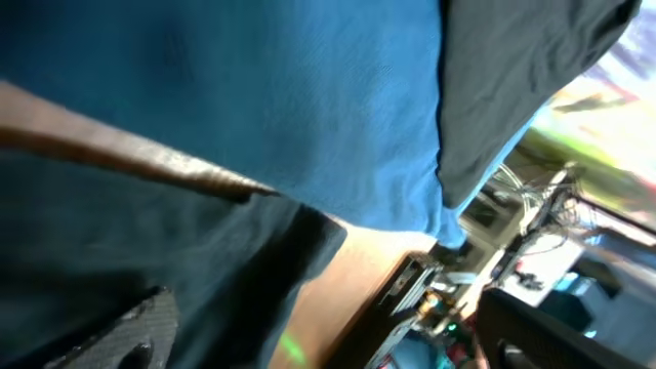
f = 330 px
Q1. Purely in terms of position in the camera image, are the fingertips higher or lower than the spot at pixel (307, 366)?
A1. higher

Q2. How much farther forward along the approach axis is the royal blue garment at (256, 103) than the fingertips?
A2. approx. 0.5 in

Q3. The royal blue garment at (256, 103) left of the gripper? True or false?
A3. true

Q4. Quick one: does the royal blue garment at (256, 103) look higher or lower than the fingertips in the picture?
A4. higher

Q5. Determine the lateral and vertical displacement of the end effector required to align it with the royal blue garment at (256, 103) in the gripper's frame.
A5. 0.7 in to the left, 2.1 in up

